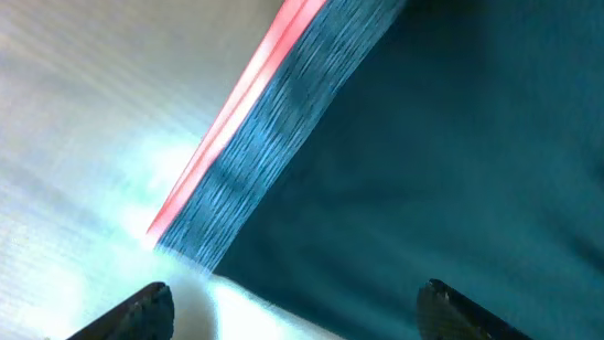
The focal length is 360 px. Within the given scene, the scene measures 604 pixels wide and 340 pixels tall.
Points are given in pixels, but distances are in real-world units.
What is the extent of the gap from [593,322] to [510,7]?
0.23 meters

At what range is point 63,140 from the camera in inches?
8.34

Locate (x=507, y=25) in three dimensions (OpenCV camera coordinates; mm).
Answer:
(123, -86, 215)

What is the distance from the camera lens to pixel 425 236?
0.785 feet

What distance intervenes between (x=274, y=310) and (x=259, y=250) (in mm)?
46

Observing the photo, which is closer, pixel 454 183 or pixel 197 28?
pixel 197 28

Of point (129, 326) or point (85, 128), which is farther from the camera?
point (85, 128)

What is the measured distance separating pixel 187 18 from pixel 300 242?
152 mm

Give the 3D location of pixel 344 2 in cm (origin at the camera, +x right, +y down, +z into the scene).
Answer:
(2.4, -9.6, 20.6)

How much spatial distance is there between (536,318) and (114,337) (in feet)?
0.95

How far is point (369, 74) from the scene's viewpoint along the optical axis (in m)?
0.22

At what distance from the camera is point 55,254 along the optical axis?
22.5 centimetres

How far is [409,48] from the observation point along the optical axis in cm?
21.4

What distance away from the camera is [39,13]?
0.648 ft

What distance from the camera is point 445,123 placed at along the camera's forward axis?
225 mm

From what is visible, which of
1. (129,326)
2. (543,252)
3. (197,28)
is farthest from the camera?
(543,252)

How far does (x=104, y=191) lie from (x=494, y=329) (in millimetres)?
221

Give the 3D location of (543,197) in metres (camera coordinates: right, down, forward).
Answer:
(0.161, 0.018, 0.238)

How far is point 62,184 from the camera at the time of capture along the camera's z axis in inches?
8.54

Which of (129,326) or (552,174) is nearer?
(129,326)

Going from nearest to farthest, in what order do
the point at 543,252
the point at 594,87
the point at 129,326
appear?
1. the point at 129,326
2. the point at 594,87
3. the point at 543,252

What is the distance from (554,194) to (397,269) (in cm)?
11.6

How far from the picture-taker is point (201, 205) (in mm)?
224
